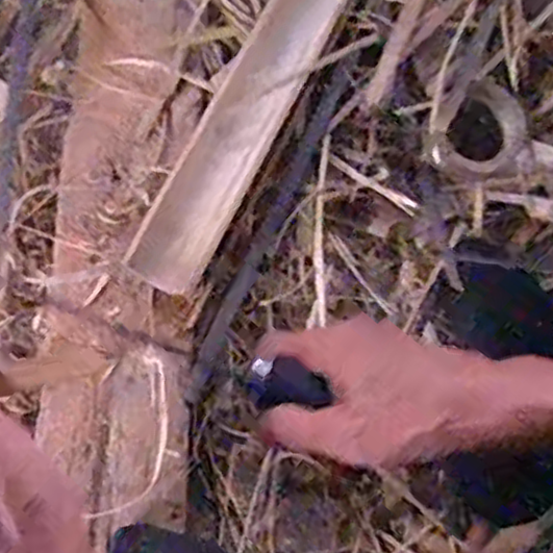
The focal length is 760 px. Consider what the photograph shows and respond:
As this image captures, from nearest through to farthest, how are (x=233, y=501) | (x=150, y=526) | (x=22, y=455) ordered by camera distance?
1. (x=22, y=455)
2. (x=150, y=526)
3. (x=233, y=501)

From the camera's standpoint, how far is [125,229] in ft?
2.052

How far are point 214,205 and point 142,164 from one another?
74 mm

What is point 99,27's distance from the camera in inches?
26.84

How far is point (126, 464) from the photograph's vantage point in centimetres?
57.7

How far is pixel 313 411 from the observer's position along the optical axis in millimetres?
392

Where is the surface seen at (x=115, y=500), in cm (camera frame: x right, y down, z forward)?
(-12.0, 16.6, 56.7)

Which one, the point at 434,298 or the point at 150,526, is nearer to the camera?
the point at 150,526

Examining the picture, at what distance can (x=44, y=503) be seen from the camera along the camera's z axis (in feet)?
1.077

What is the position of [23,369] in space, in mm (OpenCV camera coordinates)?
(-199, 73, 588)

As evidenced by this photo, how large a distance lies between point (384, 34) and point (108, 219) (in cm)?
29.3

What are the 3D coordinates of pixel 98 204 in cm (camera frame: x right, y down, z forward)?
(-15.1, -6.1, 63.2)

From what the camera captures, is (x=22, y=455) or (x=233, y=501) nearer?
(x=22, y=455)

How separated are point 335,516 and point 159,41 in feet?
1.420

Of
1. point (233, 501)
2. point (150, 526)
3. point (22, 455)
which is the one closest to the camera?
point (22, 455)

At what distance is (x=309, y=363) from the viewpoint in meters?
0.399

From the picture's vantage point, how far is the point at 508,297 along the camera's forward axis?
0.670m

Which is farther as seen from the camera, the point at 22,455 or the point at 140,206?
the point at 140,206

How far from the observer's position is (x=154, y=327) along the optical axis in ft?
1.993

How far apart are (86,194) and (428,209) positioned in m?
0.293

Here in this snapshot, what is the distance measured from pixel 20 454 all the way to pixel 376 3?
51.6cm

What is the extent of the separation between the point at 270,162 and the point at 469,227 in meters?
0.184

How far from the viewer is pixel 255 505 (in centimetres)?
62.7
